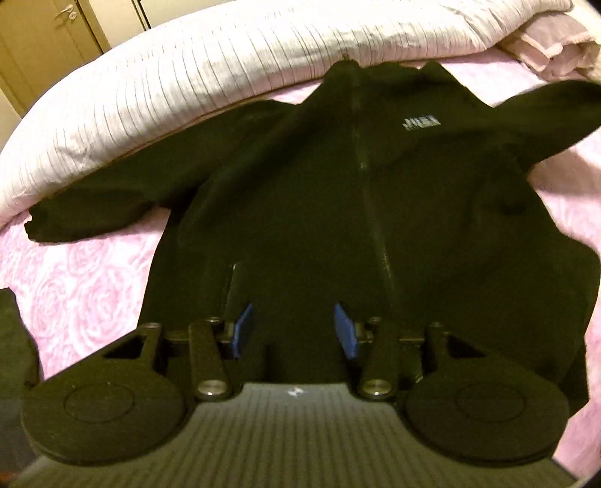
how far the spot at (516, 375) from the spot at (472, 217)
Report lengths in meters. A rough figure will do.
0.26 meters.
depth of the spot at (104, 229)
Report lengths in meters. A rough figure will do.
0.36 meters.
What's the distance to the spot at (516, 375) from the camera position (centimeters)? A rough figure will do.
5 centimeters.
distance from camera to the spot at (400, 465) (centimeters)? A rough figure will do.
4 centimeters.
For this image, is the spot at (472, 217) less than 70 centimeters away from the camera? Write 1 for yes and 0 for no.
1
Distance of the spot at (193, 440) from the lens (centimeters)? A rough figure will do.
4 centimeters.
